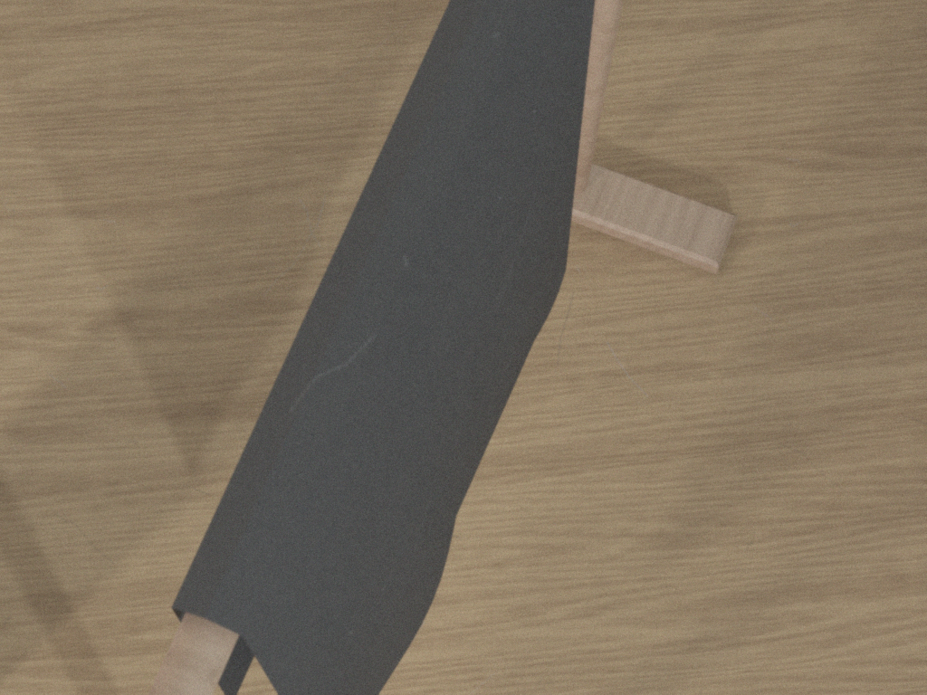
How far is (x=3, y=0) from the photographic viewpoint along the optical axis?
89.9 cm

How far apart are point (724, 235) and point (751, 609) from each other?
0.181 meters

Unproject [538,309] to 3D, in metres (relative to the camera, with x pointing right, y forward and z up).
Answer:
(0.030, 0.709, 0.015)

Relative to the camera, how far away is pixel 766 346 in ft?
2.761

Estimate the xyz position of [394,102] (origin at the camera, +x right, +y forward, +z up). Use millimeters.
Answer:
(-35, 883, 123)

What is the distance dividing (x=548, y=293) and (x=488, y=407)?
0.228 feet

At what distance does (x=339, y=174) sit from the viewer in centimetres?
86.9

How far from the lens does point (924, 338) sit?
0.844m

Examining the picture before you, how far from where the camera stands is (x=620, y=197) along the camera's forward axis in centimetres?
85.4

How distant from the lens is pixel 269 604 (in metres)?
0.394

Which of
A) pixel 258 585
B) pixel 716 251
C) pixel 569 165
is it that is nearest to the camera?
pixel 258 585

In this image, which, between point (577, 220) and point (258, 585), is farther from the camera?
point (577, 220)

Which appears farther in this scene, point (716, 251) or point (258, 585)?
point (716, 251)

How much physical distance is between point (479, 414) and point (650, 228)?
0.749 ft

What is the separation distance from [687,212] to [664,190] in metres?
0.016

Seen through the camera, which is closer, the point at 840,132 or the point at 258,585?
the point at 258,585

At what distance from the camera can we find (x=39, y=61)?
887mm

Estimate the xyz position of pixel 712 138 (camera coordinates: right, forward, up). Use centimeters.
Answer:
(12.5, 87.8, 10.5)

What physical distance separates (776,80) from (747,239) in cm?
9.0

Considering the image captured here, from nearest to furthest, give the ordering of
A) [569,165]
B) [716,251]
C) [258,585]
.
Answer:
[258,585] < [569,165] < [716,251]

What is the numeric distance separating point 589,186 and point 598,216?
0.016 meters

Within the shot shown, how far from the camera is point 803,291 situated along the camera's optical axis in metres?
0.851

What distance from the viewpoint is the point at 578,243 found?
858 mm
